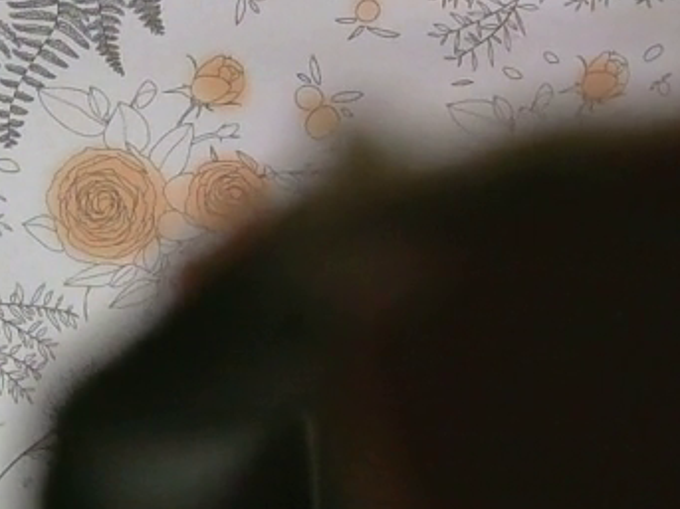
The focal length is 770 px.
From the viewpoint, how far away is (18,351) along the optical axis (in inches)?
10.56

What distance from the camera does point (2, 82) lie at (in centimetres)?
25.5

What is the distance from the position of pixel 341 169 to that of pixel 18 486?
0.161 meters

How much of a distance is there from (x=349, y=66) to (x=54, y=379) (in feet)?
0.498

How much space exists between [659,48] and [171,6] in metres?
0.179

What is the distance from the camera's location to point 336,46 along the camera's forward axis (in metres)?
0.269

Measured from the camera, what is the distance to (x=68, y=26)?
0.255 meters

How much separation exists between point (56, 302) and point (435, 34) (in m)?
0.164

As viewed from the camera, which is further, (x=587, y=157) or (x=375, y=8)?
(x=587, y=157)

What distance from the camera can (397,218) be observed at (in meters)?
0.282

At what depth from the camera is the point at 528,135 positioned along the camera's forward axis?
283 millimetres

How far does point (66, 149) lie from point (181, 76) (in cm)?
4.7

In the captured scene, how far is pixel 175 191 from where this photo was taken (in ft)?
0.880

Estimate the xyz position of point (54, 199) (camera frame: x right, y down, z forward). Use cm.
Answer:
(-9.9, -1.9, 26.3)

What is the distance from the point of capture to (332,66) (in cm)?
27.0

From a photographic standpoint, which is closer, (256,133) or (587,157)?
(256,133)

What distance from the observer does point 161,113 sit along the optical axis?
264 mm

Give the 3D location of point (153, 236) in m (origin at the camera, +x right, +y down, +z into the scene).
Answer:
(-0.065, -0.006, 0.269)

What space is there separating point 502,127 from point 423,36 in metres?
0.044

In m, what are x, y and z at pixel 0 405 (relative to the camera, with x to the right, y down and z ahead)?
(-0.119, 0.053, 0.270)
